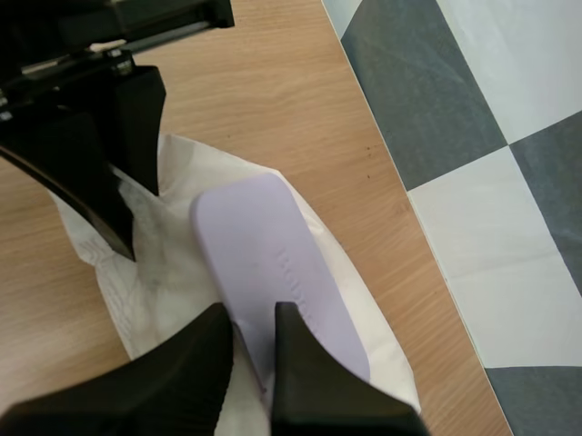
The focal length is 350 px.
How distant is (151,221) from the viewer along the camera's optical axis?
5.93 inches

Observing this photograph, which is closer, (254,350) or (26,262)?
(254,350)

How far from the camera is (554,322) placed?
0.240 metres

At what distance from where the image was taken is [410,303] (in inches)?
10.66

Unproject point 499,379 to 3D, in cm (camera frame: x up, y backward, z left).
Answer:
(-12.6, -27.9, -16.5)

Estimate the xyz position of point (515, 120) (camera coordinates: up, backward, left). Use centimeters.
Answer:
(6.7, -22.9, -14.6)

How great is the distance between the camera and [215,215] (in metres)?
0.134

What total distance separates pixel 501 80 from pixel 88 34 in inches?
9.37

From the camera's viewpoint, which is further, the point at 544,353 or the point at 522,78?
the point at 544,353

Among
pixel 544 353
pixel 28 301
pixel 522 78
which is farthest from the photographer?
pixel 544 353

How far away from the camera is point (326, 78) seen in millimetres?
293

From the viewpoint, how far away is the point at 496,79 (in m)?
0.230

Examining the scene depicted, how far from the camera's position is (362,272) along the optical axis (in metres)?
0.260

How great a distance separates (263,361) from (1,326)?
0.135 m

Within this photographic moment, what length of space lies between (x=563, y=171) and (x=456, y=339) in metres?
0.146

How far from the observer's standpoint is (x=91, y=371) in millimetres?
176

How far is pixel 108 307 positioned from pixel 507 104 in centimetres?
27.2

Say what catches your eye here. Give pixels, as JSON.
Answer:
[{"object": "lid", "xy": [272, 262]}]
